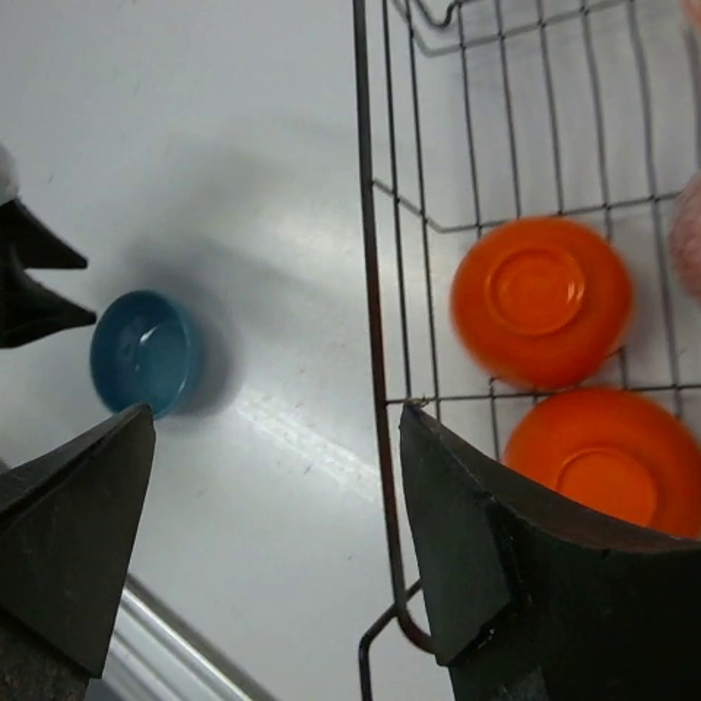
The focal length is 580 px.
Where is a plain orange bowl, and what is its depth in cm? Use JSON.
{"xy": [541, 303], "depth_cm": 31.6}
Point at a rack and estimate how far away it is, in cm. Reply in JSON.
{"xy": [514, 108], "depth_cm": 40.8}
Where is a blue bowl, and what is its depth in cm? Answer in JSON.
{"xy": [145, 361], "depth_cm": 54.3}
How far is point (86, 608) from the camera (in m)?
0.105
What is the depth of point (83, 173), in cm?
61.0
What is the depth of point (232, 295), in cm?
51.1
